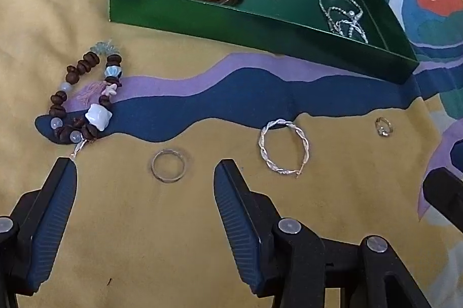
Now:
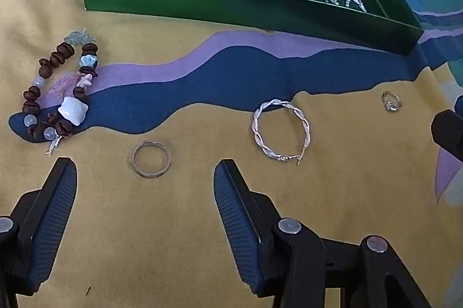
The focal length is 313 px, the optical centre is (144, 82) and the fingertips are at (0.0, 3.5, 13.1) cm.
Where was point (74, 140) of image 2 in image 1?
[98, 144]
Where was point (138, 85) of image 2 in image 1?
[158, 97]
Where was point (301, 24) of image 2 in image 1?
[307, 49]
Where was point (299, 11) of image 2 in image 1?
[306, 38]
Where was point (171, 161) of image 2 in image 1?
[187, 169]
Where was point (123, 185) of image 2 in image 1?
[143, 188]
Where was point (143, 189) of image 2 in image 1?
[161, 192]
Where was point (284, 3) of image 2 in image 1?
[293, 30]
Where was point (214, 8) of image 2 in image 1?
[229, 30]
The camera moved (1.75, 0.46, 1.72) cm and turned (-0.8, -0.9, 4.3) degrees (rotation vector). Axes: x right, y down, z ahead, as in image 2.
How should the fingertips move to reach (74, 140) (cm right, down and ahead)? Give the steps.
Same point in image 1: (98, 144)
Lens distortion: small
With the camera's turn undone = (98, 144) rotated by (0.8, 0.9, -4.3) degrees = (108, 142)
Parallax in x = 108 - 74 = 34 px
Pixels from centre = 108 - 144 = -36 px
Depth = (focal length * move right - pixels from centre * move ahead) / parallax = (313 * 1.75 - (-36) * 1.72) / 34 = (547.75 - (-61.92)) / 34 = 609.67 / 34 = 17.9 cm
Right of the camera: about -4.2 cm
Down from the camera: about 3.4 cm
Offset = (right, down, depth) - fingertips = (-4.2, 3.4, 17.9) - (0.0, 3.5, 13.1) = (-4.2, -0.1, 4.8) cm
Between the fingers? no
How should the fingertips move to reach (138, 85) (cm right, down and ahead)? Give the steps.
Same point in image 1: (158, 97)
Lens distortion: small
With the camera's turn undone = (158, 97) rotated by (0.8, 0.9, -4.3) degrees = (164, 91)
Parallax in x = 164 - 138 = 26 px
Pixels from centre = 164 - 144 = 20 px
Depth = (focal length * move right - pixels from centre * move ahead) / parallax = (313 * 1.75 - 20 * 1.72) / 26 = (547.75 - 34.4) / 26 = 513.35 / 26 = 19.7 cm
Right of the camera = (x - centre x) * depth / focal length = (138 - 144) * 19.7 / 313 = -0.4 cm
Down from the camera = (y - centre y) * depth / focal length = (85 - 82) * 19.7 / 313 = 0.2 cm
Offset = (right, down, depth) - fingertips = (-0.4, 0.2, 19.7) - (0.0, 3.5, 13.1) = (-0.4, -3.3, 6.6) cm
Between the fingers? no
